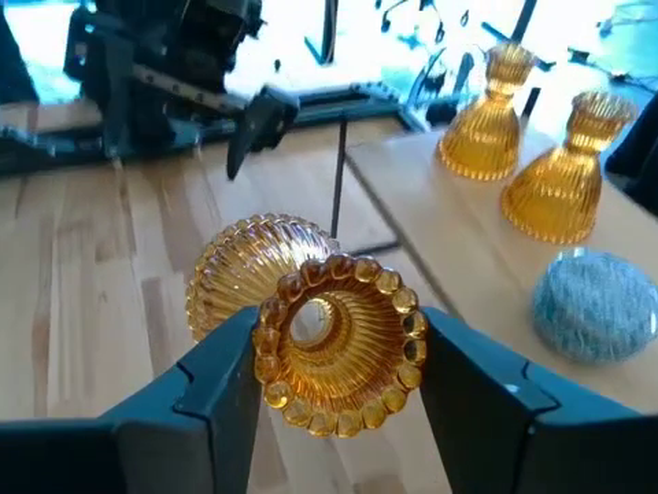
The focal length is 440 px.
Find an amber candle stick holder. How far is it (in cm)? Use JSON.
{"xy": [550, 198], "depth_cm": 31.5}
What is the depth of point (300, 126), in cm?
68.0
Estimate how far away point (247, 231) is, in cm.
17.8
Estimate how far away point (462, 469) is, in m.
0.079
